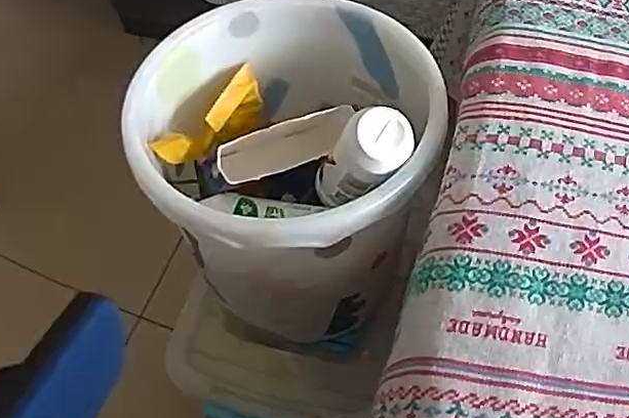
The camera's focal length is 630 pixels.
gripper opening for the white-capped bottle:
1.2 in
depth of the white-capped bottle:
12.6 in
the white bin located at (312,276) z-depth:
14.0 in
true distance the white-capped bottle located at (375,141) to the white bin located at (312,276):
3.7 in
